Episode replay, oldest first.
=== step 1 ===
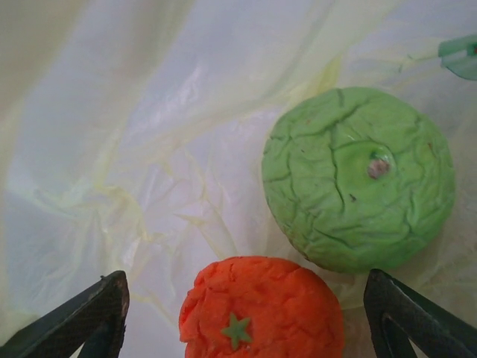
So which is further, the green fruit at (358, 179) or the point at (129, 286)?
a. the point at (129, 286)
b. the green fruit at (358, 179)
a
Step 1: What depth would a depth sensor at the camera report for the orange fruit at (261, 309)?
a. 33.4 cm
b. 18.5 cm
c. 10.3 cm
c
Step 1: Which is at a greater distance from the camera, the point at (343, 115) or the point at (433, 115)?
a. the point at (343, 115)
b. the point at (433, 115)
b
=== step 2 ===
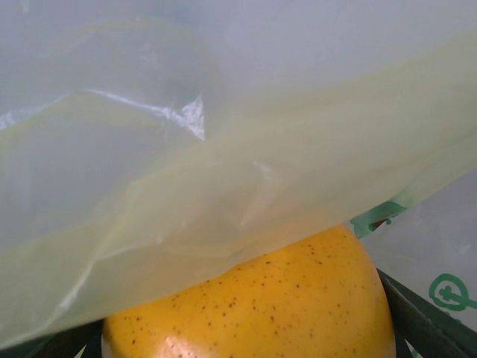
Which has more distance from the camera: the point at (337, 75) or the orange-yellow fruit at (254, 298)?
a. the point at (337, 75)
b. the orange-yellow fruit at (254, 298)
a
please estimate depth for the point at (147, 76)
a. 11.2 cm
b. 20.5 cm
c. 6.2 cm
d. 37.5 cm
b
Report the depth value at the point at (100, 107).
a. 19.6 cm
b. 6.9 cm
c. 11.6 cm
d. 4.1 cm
a
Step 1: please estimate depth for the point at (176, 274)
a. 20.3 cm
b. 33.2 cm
a
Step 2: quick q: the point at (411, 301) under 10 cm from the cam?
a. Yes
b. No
a
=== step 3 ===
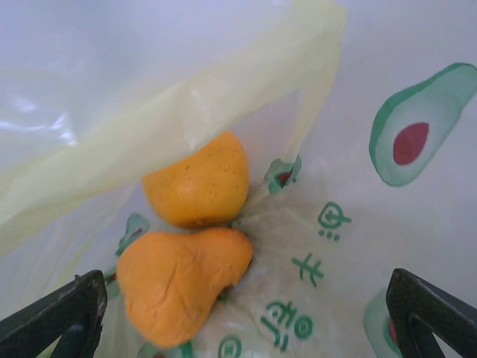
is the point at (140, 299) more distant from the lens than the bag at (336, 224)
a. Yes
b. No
b
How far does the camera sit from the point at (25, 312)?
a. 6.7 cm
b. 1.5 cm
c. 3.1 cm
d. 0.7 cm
a
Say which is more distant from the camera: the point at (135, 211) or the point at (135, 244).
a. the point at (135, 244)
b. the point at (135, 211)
b
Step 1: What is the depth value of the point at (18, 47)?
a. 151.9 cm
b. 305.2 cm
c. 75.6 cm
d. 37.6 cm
d
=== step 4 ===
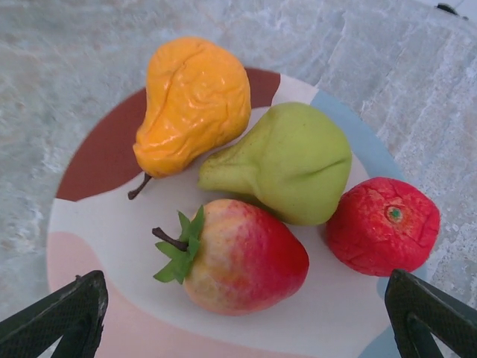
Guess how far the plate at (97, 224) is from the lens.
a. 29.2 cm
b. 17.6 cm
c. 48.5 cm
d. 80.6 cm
b
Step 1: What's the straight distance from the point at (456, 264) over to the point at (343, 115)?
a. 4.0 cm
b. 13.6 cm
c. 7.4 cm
c
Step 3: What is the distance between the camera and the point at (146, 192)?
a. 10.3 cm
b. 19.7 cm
b
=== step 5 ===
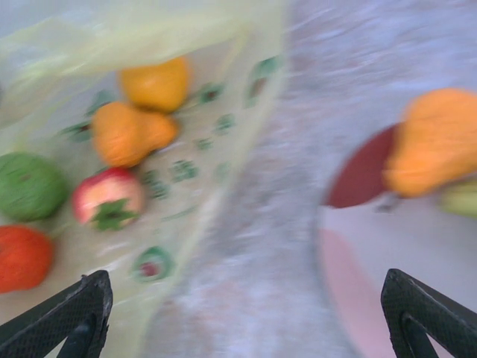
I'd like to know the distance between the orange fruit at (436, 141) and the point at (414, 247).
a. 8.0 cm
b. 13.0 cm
a
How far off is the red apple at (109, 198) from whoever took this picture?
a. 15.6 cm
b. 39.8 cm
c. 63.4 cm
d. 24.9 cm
d
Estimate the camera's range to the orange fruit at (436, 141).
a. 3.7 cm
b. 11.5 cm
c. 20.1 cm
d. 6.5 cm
c
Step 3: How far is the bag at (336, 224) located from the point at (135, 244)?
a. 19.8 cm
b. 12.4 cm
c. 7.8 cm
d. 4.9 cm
b
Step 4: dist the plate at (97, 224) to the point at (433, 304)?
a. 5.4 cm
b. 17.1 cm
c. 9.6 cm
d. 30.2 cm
b
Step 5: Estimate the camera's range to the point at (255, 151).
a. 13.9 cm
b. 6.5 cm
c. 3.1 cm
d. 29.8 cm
d
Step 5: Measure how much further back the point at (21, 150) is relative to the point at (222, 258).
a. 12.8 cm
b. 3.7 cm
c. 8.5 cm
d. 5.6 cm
a
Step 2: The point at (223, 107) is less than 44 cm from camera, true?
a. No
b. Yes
b
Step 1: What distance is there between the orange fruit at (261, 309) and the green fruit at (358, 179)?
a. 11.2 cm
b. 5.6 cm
b
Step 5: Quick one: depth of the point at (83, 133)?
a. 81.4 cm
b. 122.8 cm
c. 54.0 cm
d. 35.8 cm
d
